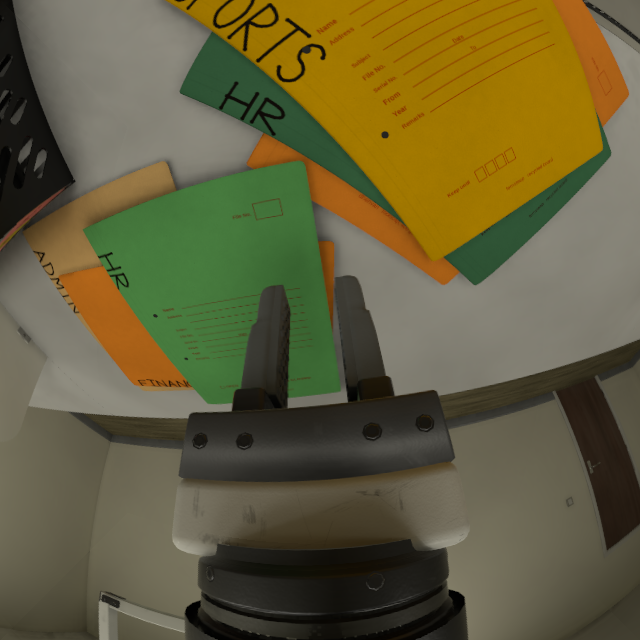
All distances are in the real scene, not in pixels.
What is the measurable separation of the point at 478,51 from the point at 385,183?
0.464ft

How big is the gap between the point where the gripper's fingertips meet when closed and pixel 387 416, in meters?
0.08

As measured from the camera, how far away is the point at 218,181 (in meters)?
0.20

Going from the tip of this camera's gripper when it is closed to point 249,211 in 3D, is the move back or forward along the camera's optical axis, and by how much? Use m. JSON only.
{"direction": "forward", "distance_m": 0.099}

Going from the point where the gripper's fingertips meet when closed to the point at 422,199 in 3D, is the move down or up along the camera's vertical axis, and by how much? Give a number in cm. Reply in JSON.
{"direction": "up", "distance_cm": 9.1}

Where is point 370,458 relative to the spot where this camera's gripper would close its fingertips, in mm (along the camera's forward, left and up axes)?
(-71, -15, -43)

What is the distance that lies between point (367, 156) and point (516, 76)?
15.3 centimetres

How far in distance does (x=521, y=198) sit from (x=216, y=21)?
29.6 cm

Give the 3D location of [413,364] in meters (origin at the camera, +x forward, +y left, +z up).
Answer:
(0.425, -0.146, -0.069)

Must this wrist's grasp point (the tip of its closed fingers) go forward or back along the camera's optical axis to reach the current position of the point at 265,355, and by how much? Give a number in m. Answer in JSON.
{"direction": "back", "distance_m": 0.033}

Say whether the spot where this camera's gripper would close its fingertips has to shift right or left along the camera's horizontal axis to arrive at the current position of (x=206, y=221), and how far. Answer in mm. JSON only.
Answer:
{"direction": "left", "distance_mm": 97}

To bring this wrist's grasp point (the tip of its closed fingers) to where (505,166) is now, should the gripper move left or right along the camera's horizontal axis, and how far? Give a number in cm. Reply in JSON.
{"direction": "right", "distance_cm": 16.8}

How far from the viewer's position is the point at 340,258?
283 millimetres

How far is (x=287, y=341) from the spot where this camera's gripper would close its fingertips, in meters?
0.03

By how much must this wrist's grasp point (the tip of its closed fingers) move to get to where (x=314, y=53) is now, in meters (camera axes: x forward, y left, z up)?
(0.002, 0.000, 0.167)

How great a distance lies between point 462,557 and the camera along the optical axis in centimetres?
157.4

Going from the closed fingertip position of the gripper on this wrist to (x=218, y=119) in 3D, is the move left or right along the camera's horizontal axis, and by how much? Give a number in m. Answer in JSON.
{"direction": "left", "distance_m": 0.077}

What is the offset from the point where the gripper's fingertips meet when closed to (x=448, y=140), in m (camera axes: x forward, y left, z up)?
(0.048, -0.105, 0.130)

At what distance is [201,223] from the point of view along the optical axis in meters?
0.23

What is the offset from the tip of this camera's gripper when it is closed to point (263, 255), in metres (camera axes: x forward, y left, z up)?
(0.132, 0.050, 0.049)
